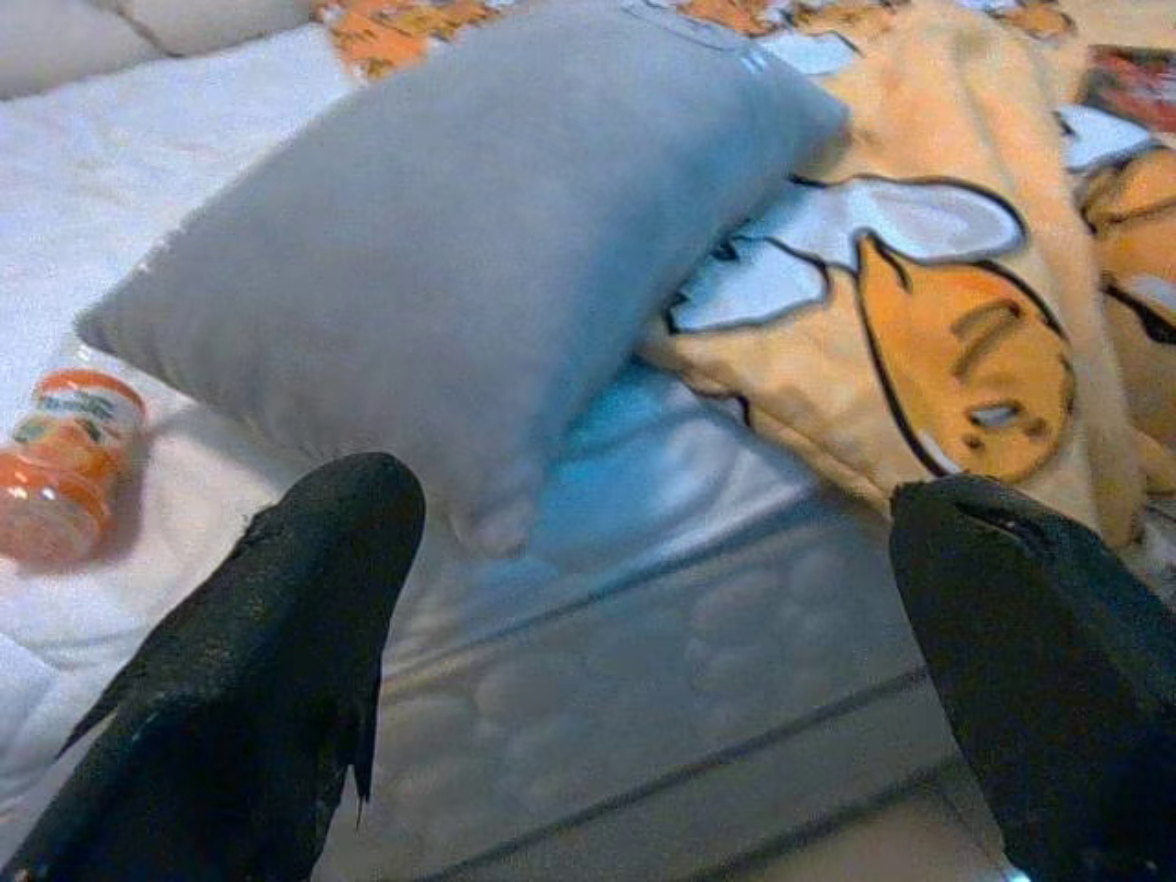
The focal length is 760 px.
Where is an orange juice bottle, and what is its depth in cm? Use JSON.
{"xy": [67, 454], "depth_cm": 36.7}
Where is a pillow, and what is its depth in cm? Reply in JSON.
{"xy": [438, 271], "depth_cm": 30.5}
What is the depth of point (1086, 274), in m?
0.41
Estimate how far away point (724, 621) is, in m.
0.47
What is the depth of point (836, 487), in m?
0.43
